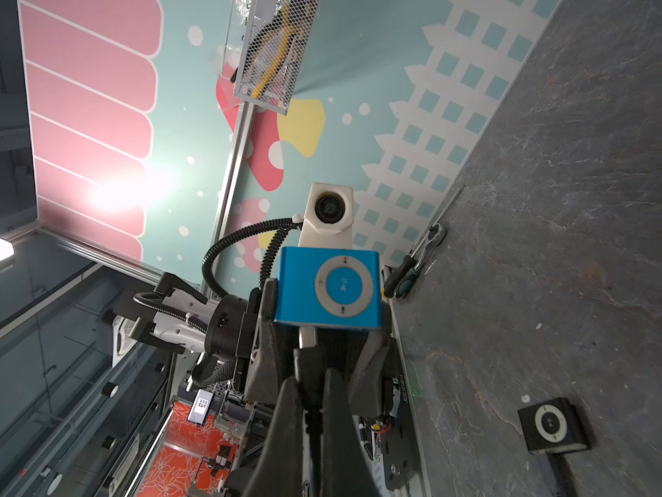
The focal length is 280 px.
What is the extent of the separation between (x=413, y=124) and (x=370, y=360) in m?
0.54

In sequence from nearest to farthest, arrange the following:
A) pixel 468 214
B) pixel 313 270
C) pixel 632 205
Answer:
pixel 313 270
pixel 632 205
pixel 468 214

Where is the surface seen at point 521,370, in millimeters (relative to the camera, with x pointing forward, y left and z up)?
(271, -171, -102)

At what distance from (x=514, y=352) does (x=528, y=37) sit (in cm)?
50.0

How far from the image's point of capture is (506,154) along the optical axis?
0.40 metres

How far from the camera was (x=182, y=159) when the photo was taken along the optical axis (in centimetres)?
61.2

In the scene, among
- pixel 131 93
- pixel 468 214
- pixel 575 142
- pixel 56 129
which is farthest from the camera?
pixel 56 129

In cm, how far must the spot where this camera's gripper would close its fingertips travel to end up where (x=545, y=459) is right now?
22.3

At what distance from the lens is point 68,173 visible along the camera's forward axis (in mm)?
641

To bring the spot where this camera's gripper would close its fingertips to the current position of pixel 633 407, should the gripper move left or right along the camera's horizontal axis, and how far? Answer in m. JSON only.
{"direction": "right", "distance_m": 0.195}

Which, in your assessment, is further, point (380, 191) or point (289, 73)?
point (380, 191)

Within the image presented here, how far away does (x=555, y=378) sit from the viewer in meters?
0.24

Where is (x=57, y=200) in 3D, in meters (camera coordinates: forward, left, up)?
(0.676, 0.737, 0.121)

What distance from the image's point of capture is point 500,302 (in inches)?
12.72

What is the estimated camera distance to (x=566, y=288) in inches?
10.21

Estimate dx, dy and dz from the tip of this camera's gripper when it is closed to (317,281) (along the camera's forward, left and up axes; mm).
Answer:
(9, -3, 37)

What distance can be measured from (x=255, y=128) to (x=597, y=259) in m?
0.56

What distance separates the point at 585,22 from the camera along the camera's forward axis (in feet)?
1.14

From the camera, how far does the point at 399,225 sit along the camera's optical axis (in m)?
0.66

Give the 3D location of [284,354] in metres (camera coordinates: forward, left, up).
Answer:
(0.124, 0.022, -0.044)

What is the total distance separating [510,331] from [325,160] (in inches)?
17.22

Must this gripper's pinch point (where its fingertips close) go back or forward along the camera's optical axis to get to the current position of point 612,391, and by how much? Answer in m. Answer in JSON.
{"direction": "forward", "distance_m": 0.111}

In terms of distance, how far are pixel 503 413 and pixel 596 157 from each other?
23.4 cm

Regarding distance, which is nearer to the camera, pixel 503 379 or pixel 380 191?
pixel 503 379

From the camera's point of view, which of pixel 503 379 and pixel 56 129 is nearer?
pixel 503 379

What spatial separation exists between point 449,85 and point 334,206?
0.47 meters

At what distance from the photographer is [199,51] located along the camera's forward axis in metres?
0.52
